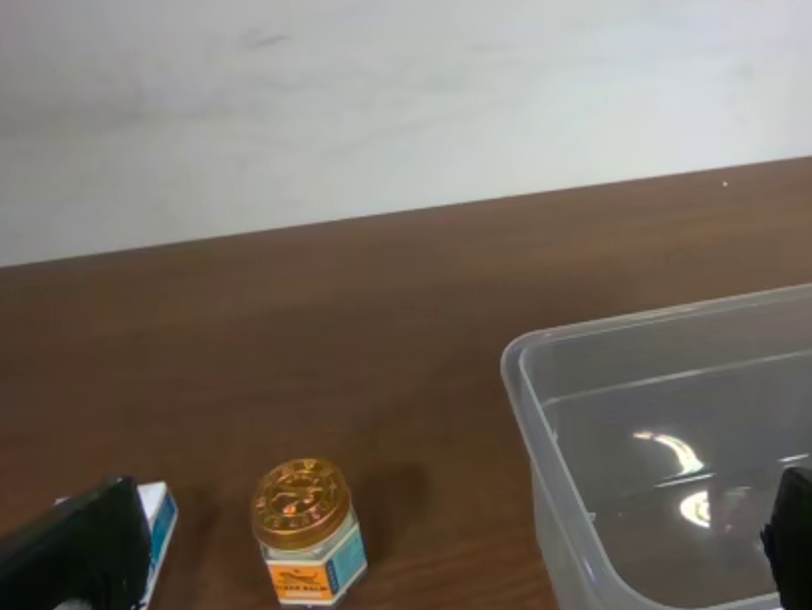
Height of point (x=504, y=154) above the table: 45mm
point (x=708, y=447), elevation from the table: 23mm
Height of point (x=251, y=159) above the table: 70mm
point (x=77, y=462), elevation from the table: 0mm
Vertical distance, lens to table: 248mm
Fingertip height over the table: 172mm
